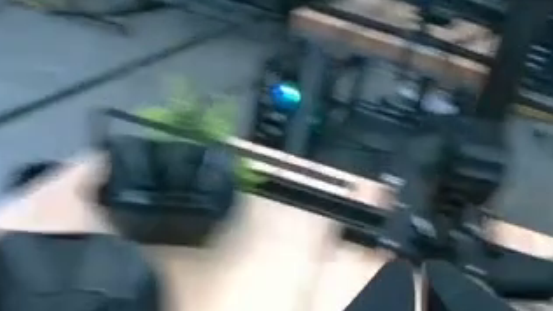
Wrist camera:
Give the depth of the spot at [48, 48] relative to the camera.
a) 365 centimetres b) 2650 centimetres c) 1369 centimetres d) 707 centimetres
a) 365 centimetres
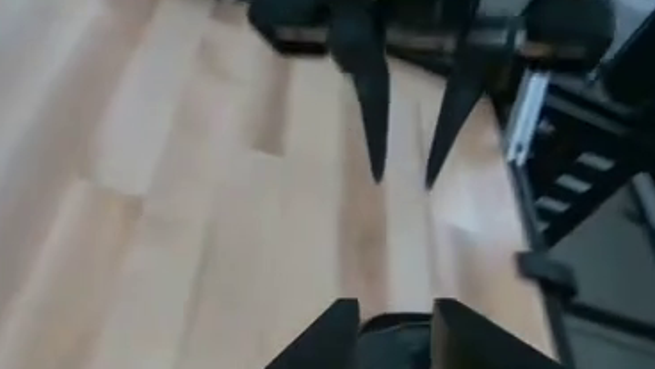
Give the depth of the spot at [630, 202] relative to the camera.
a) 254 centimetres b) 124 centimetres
a) 254 centimetres
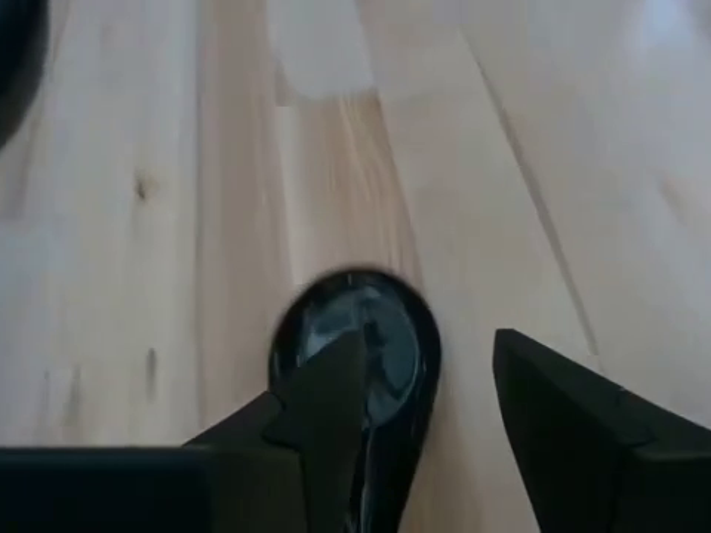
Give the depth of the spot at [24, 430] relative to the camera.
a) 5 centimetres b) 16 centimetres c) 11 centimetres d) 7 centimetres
b) 16 centimetres
